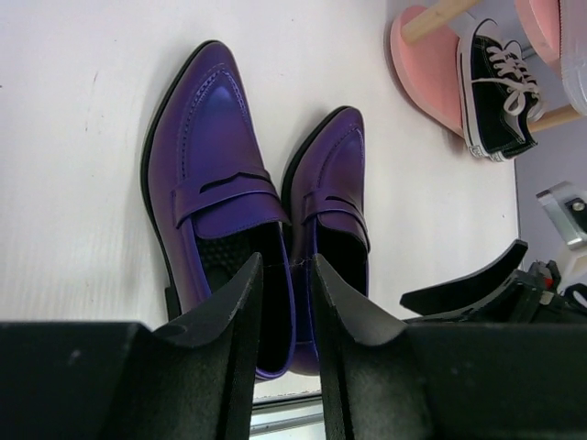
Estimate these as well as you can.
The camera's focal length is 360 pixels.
From the viewpoint of this photo, the point at (206,47) is 0.32m away.
The point at (71,387) lies at roughly 0.03m from the camera.
In this image, the depth of the point at (333,337) is roughly 0.08m.
Relative to the camera, the point at (77,129) sits at a depth of 0.29m.
The depth of the point at (205,148) is 0.29m.
The depth of the point at (224,401) is 0.06m.
